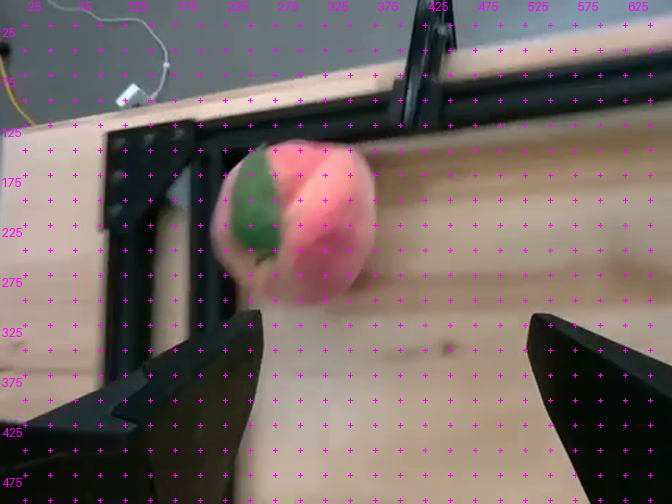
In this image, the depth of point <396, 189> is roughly 25 cm.
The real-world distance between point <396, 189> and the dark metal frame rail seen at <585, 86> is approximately 11 cm.
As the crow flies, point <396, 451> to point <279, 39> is 125 cm.
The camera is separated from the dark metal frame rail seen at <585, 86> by 22 cm.
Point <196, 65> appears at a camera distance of 133 cm.
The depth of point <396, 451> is 23 cm.
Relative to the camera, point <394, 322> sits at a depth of 24 cm.
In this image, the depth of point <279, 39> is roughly 125 cm.
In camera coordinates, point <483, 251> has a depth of 23 cm.
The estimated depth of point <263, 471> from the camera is 25 cm.
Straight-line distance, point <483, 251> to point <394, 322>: 6 cm.
